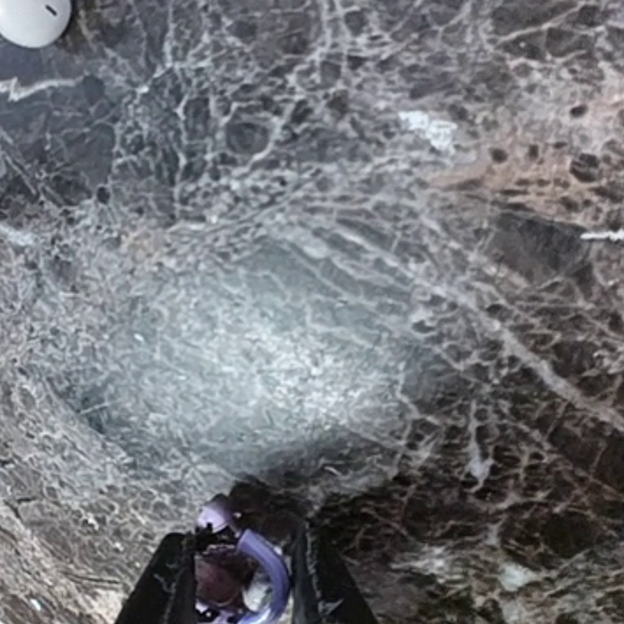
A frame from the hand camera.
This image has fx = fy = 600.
Suppose the image were accidentally flipped left-to-right. On which side of centre would the big stemmed white earbud near column 27, row 0 then be, left or right?
A. right
B. left
=> A
Which side of the big stemmed white earbud near column 27, row 0 do I put my fingers on to slide it farther from the gripper, left or right, in the camera view?
A. right
B. left
=> A
If the photo is cropped starting at the upper edge, would the tiny purple earbud near column 229, row 582 be removed before the big stemmed white earbud near column 27, row 0?
A. yes
B. no
=> B
